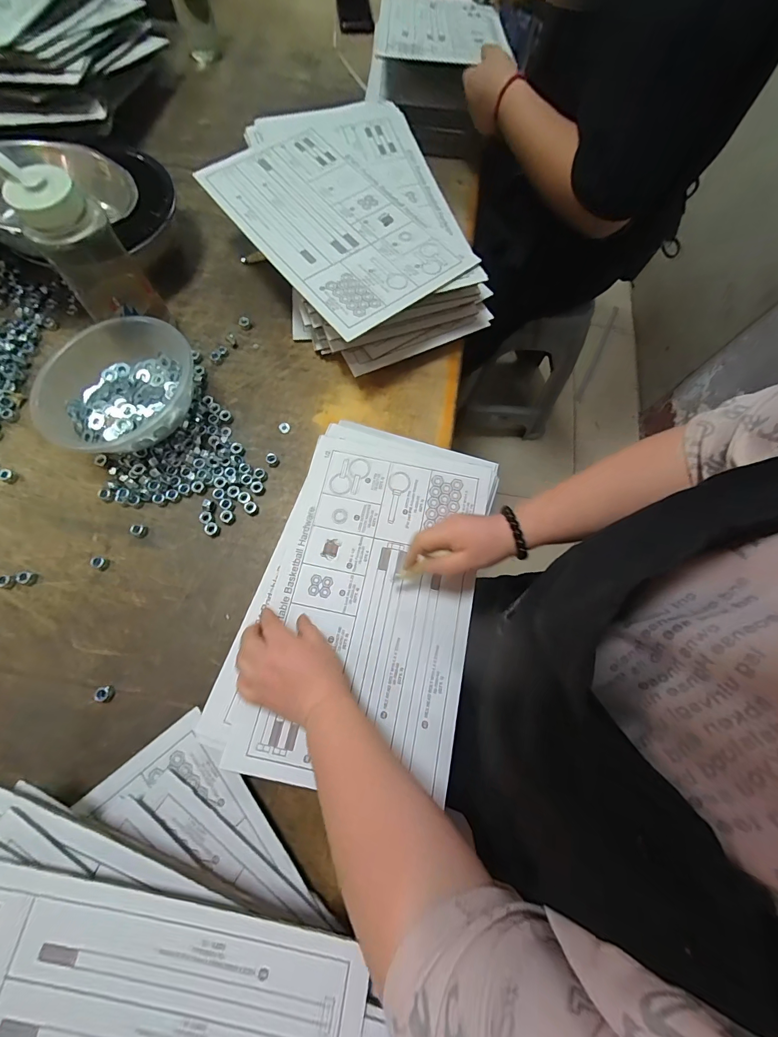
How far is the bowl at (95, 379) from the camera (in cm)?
48.7
